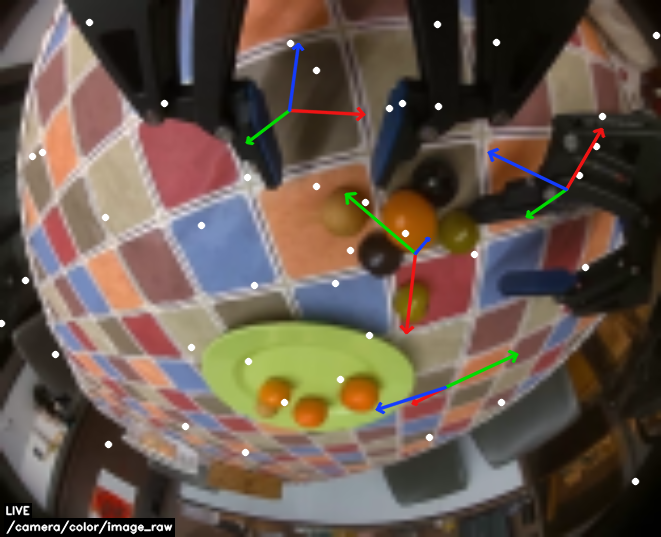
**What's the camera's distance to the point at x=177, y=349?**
approx. 9.4 in

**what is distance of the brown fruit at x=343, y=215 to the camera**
approx. 5.4 in

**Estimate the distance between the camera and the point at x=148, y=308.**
approx. 8.2 in

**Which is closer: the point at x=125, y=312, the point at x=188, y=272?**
the point at x=188, y=272

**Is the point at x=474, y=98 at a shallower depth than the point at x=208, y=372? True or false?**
true

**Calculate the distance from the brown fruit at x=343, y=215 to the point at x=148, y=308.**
approx. 8.6 in

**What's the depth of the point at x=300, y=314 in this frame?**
approx. 8.0 in

